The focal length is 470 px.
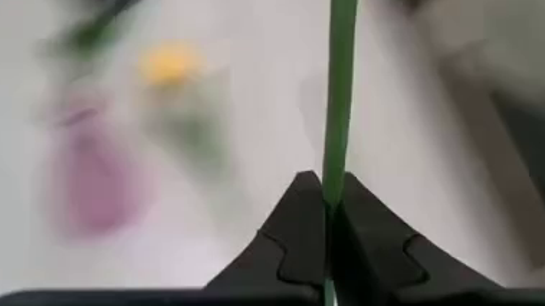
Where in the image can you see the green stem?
(340, 148)

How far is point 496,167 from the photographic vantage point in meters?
0.487

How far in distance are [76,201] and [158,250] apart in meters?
0.085

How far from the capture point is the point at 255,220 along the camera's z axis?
16.54 inches

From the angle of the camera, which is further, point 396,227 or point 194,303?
point 396,227

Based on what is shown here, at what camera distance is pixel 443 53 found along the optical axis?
1.871ft

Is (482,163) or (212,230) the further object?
(482,163)

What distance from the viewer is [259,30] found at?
54.4 cm

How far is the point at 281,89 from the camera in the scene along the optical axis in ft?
1.653

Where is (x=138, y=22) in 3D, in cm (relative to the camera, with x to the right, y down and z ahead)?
(-15.3, -15.0, 52.2)

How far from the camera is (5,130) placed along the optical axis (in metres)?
0.430

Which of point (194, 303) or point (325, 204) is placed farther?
point (325, 204)

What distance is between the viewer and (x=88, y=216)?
0.401m

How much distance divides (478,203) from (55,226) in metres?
0.389

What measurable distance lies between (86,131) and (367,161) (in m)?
0.274

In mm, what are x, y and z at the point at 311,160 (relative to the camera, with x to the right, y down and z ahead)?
(39, 6, 462)

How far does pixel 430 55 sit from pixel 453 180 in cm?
17.9

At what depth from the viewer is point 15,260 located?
0.374m
